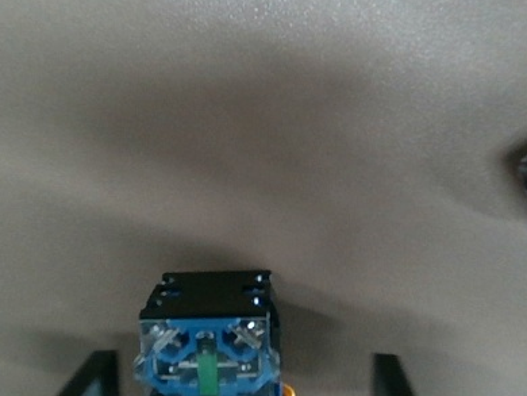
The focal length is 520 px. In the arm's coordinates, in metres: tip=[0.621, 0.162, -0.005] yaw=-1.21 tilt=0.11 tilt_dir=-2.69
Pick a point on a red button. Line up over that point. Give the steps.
Red button: pixel (210, 376)
Going straight down, the gripper lands at: (250, 373)
Error right in the picture ≈ -0.008 m
Error up in the picture ≈ 0.020 m
Picture right, in the arm's axes = (cos(yaw), sin(yaw)) = (cos(-1.21), sin(-1.21)) = (0.353, -0.936)
Picture up, in the arm's axes = (-sin(yaw), cos(yaw)) = (0.936, 0.353)
Move = error right * picture right + error up * picture up = -0.008 * (0.353, -0.936) + 0.020 * (0.936, 0.353) = (0.016, 0.015) m
New position = tip + move = (0.621, 0.162) + (0.016, 0.015) = (0.637, 0.177) m
Length of the move = sqrt(0.016^2 + 0.015^2) = 0.022 m
Lined up to begin with (within 0.02 m)? 0.022 >= 0.02, so no
